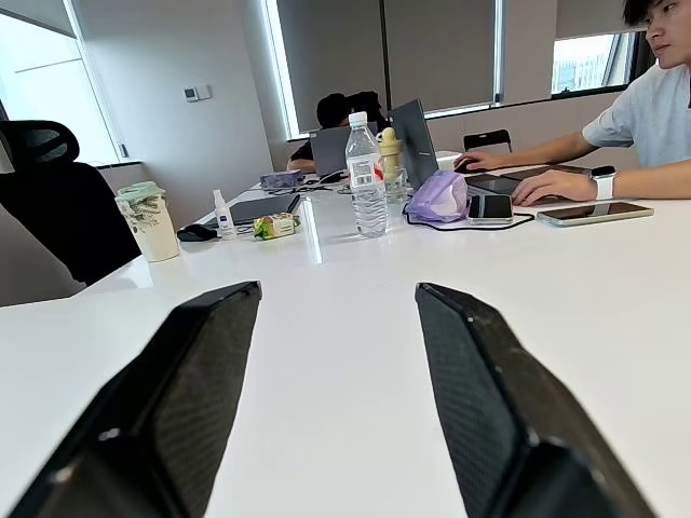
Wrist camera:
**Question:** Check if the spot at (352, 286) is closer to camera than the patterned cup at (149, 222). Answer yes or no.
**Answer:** yes

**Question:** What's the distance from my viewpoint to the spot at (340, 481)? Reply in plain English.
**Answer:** Close to 20.4 cm.

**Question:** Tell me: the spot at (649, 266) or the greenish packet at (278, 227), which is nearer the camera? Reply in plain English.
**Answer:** That's the spot at (649, 266).

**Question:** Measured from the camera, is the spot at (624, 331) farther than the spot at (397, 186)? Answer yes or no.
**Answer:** no

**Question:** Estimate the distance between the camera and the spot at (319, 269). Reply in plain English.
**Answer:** Around 53.6 cm.

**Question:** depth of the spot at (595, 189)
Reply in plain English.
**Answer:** About 63.7 cm from the camera.

